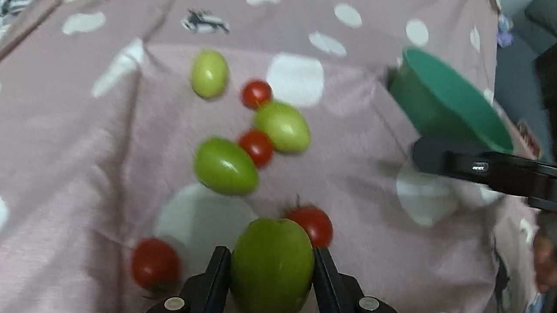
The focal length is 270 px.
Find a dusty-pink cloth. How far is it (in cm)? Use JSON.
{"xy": [66, 129], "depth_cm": 16.7}
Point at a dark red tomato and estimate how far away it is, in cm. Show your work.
Position in the image: (256, 143)
Opposite edges: (247, 132), (269, 160)
Apparent size = √((269 - 247)² + (160 - 132)²) = 36 px
True size ≈ 2.6 cm
Distance from the camera = focal length × true size / apparent size = 270 × 2.6 / 36 = 19.5 cm
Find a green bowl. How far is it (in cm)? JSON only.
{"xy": [442, 104], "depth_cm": 22.3}
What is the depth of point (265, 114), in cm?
20.2
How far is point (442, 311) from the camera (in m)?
0.133
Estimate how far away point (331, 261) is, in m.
0.105
